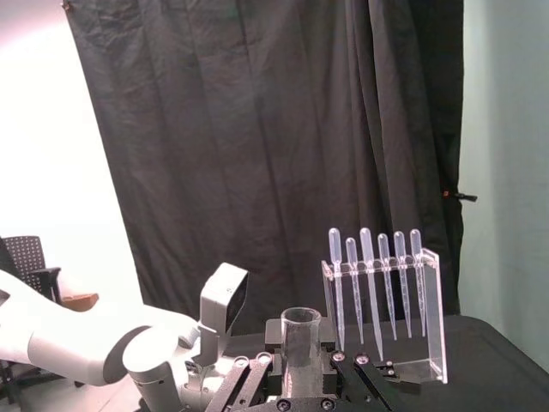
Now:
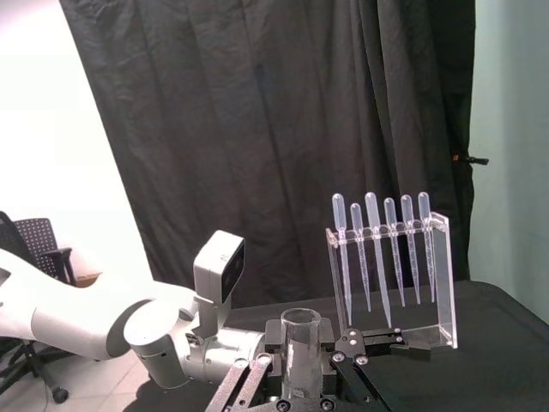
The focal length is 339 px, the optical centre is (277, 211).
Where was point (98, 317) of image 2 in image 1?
[96, 342]
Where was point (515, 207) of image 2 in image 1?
[503, 243]
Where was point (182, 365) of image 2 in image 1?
[179, 393]
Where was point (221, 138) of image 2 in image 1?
[220, 165]
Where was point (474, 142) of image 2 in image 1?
[463, 179]
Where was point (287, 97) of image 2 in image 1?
[286, 129]
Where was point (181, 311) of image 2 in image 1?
[180, 338]
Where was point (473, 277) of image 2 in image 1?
[463, 312]
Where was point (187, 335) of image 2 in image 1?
[186, 362]
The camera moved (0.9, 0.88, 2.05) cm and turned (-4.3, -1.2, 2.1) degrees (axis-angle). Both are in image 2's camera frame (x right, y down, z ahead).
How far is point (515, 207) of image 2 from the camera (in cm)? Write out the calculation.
Match in image 1: (503, 243)
Lens distortion: small
Without the rotation = (503, 243) rotated by (4.3, 1.2, -2.1) degrees = (513, 209)
Parallax in x = 513 - 515 = -2 px, too small to triangulate
Depth by eye: about 102.0 cm
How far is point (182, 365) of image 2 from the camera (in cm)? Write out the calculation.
Match in image 1: (179, 393)
Lens distortion: small
Without the rotation = (179, 393) rotated by (4.3, 1.2, -2.1) degrees = (196, 364)
Parallax in x = 196 - 182 = 14 px
Pixels from centre = 196 - 277 = -81 px
Depth = (focal length * move right - pixels from centre * move ahead) / parallax = (339 * 0.9 - (-81) * 2.05) / 14 = (305.1 - (-166.05)) / 14 = 471.15 / 14 = 33.7 cm
